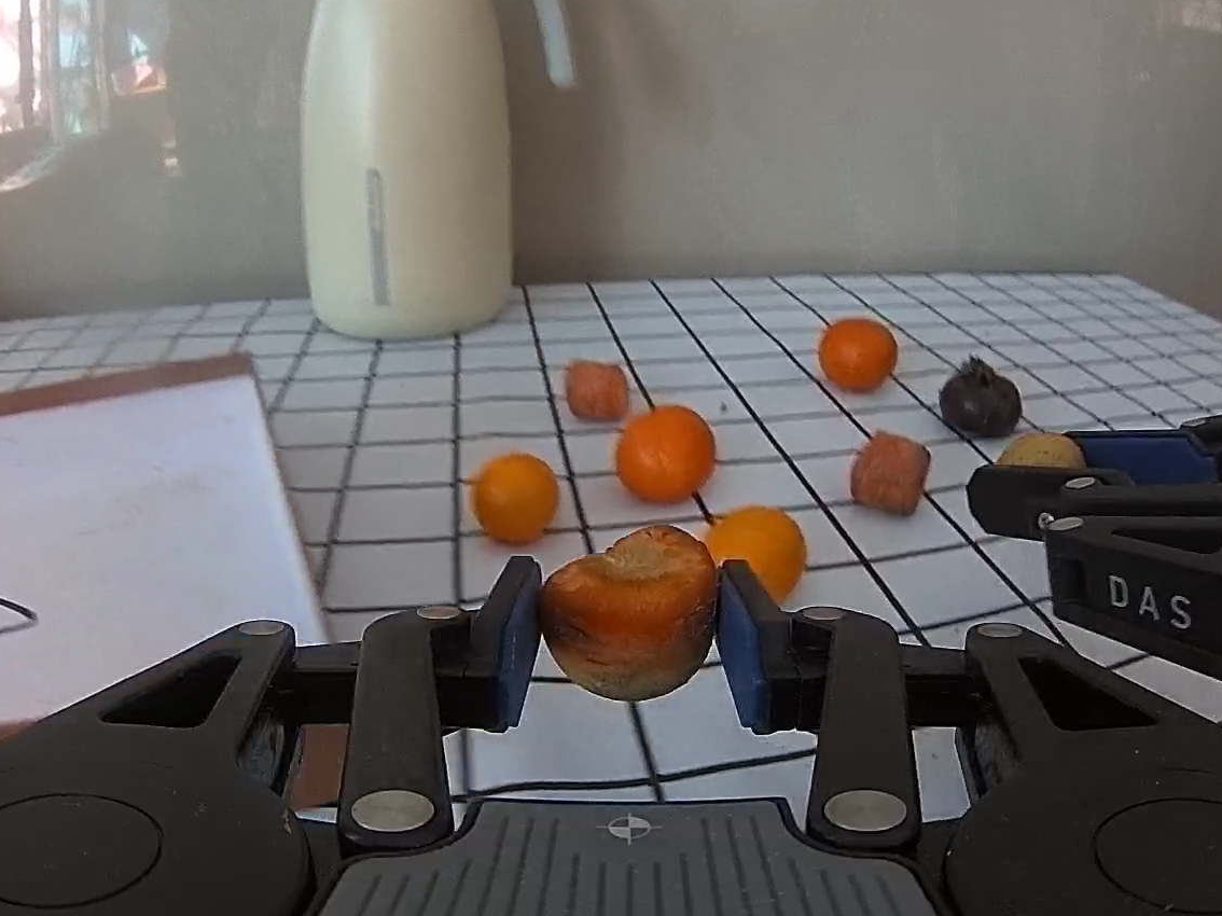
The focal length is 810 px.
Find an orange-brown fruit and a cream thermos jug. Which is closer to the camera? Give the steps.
Orange-brown fruit: pixel (627, 615), depth ≈ 13.2 cm
Cream thermos jug: pixel (405, 114), depth ≈ 43.5 cm
Comparison: 13.2 < 43.5
Closer: orange-brown fruit
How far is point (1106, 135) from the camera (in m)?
0.681
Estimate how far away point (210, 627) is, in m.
0.231
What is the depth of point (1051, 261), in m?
0.718
